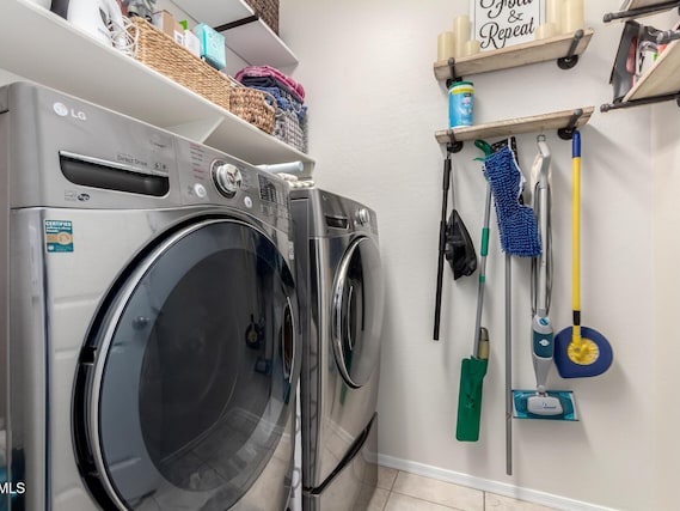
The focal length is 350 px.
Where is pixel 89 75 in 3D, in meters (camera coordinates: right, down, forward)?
(-0.73, -0.52, 0.98)

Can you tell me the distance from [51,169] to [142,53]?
769 mm

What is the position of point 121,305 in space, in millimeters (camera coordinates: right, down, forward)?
(-315, 72, 487)

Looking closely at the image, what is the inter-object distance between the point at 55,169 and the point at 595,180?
177 centimetres

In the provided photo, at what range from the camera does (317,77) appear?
1.92 meters

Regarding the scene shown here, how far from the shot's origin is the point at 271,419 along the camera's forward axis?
0.82 m

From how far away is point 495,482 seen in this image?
1609mm

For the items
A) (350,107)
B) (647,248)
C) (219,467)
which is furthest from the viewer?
(350,107)

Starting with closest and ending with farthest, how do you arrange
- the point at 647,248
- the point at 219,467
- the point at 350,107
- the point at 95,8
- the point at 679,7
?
the point at 219,467
the point at 95,8
the point at 679,7
the point at 647,248
the point at 350,107

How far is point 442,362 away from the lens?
1.69 meters

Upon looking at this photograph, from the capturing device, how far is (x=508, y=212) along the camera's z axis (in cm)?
143

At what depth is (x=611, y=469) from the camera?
1.48m

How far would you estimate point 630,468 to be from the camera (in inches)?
57.5

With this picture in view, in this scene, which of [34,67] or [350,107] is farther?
[350,107]

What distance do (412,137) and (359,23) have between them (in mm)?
692

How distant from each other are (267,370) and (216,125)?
947 millimetres

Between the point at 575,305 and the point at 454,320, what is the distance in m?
0.47

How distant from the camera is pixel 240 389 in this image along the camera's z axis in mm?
729

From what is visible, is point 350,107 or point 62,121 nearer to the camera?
point 62,121

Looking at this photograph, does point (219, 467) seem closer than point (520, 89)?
Yes

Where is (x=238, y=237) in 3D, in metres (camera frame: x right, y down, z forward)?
(-0.21, -0.04, 0.71)

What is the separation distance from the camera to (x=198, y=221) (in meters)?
0.63

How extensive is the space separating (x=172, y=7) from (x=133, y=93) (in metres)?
0.63
